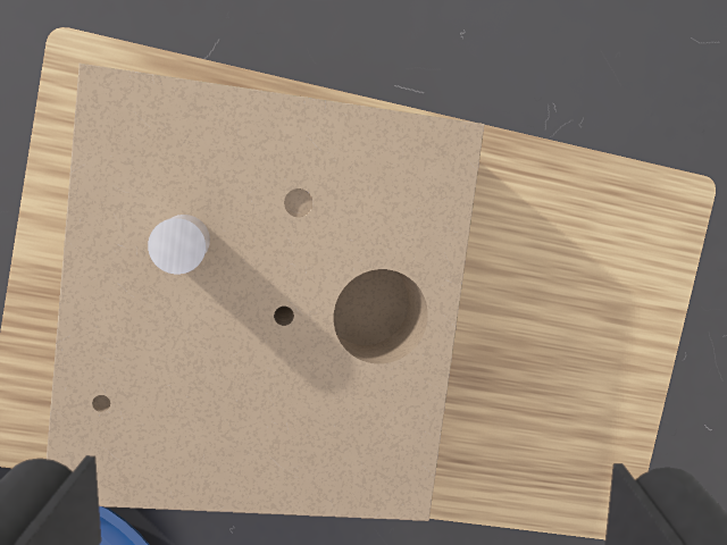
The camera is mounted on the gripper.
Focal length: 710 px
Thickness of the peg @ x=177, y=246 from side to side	2.1 centimeters
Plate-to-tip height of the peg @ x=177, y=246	3.5 centimeters
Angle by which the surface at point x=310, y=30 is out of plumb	90 degrees
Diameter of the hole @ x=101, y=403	0.7 centimeters
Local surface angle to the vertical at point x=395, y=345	0 degrees
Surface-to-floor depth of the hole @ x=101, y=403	0.5 centimeters
